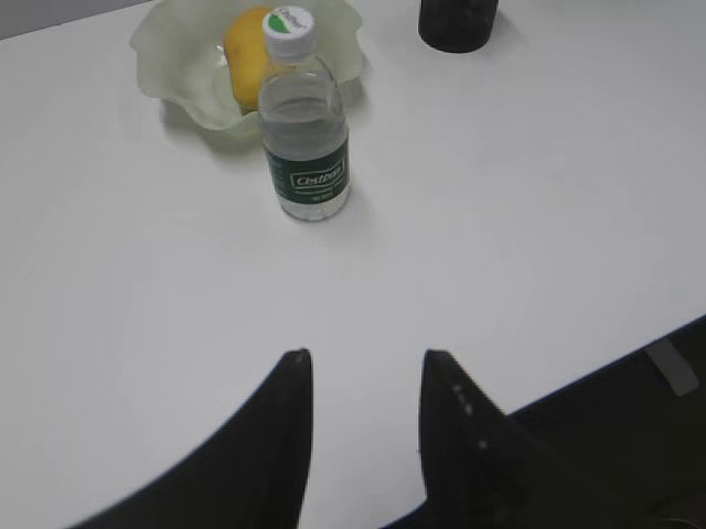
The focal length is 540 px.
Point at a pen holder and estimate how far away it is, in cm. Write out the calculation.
Location: (458, 22)
Endpoints: (418, 27), (492, 27)
Size in pixels = 492 - 418 = 74 px
True size ≈ 7.5 cm
Depth = focal length · true size / size in pixels = 540 · 7.5 / 74 = 54.7 cm
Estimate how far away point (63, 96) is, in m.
0.534
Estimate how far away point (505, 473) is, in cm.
7.3
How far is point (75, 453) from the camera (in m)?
0.350
